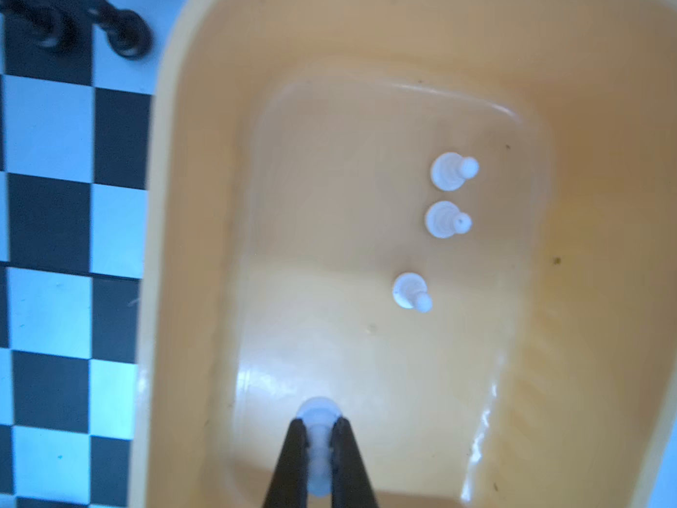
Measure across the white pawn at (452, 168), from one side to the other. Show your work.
True size ≈ 1.5 cm
Edge pixels: (442, 154), (463, 183)
Size in pixels = √((463 − 442)² + (183 − 154)²) = 36 px
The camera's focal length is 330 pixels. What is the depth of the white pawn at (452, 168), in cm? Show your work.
Depth = focal length × true size ÷ size in pixels = 330 × 1.5 ÷ 36 = 13.8 cm
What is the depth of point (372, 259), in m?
0.15
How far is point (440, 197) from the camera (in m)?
0.15
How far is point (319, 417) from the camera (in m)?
0.09
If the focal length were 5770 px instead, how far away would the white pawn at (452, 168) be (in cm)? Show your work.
Depth = focal length × true size ÷ size in pixels = 5770 × 1.5 ÷ 36 = 240.4 cm
